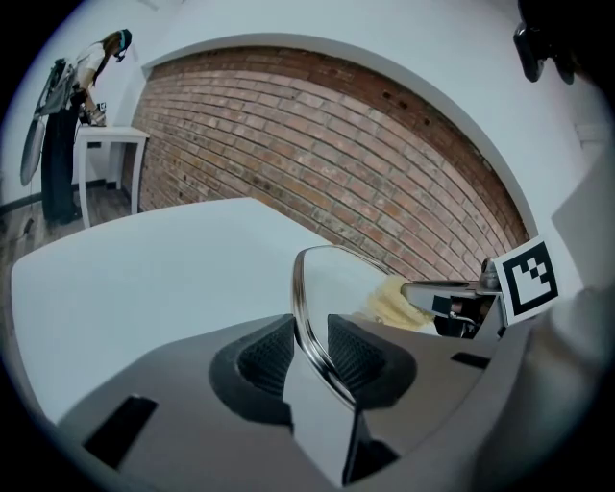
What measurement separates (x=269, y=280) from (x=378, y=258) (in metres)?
0.525

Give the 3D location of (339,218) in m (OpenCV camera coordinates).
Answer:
(0.123, -0.106, 0.576)

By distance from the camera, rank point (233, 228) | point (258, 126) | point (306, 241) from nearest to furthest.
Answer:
1. point (233, 228)
2. point (306, 241)
3. point (258, 126)

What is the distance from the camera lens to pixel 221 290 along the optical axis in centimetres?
15.8

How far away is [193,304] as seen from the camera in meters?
0.125

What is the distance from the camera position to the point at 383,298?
0.200 m

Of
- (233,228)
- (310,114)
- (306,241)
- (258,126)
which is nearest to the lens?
(233,228)

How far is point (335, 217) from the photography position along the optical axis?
57.9 centimetres

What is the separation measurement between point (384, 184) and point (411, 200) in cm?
12.9

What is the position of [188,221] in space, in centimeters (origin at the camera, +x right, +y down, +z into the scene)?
(-21.7, -4.2, 21.6)

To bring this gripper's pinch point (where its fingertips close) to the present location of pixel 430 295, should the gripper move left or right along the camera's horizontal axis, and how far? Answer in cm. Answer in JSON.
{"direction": "right", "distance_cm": 13.9}

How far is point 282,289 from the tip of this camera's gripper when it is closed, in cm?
11.6

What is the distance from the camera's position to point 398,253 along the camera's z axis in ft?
1.876

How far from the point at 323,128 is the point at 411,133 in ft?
1.151

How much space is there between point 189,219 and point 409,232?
2.334 ft

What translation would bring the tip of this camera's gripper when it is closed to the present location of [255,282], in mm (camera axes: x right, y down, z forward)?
(-86, 1, 89)

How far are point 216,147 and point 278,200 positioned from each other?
439 millimetres

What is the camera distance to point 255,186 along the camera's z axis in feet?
1.969

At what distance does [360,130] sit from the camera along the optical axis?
45.3 centimetres

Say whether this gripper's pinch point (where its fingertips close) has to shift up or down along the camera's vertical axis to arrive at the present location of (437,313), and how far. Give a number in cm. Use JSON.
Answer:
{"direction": "down", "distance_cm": 2.9}

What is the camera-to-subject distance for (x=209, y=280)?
0.159 m

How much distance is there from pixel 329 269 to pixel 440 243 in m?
0.575

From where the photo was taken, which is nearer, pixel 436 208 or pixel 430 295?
pixel 430 295

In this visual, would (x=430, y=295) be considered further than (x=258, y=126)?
No

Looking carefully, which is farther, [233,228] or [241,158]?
[241,158]

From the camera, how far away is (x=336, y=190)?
1.787ft

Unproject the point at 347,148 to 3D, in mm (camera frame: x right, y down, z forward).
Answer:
(145, -368, 486)
